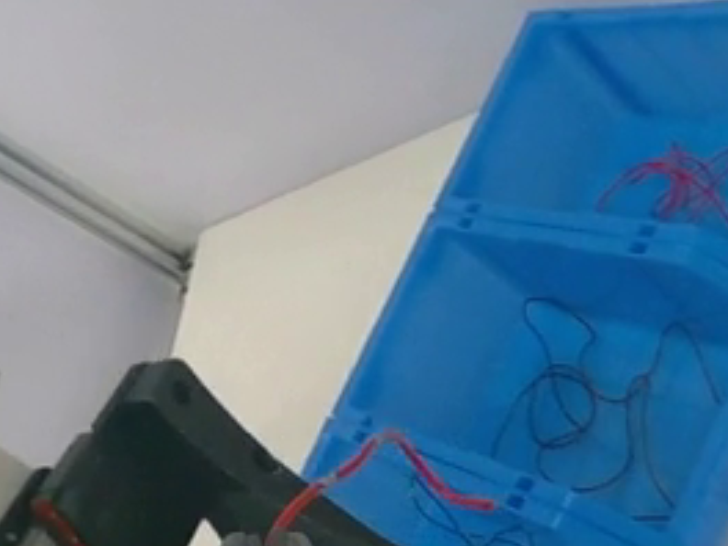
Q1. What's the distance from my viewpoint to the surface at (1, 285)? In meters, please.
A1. I'd say 1.04 m.

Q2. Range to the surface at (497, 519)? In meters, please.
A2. Around 0.70 m.

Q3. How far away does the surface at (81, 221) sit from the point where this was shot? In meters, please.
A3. Looks like 1.13 m.

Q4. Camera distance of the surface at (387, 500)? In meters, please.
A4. Maybe 0.72 m.

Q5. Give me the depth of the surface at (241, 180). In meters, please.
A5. About 1.07 m.

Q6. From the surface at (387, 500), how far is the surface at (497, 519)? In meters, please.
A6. Roughly 0.08 m in a straight line.

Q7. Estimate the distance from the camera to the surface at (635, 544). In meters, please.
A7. 0.55 m, roughly.

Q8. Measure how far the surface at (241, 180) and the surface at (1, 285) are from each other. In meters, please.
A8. Straight line: 0.26 m.

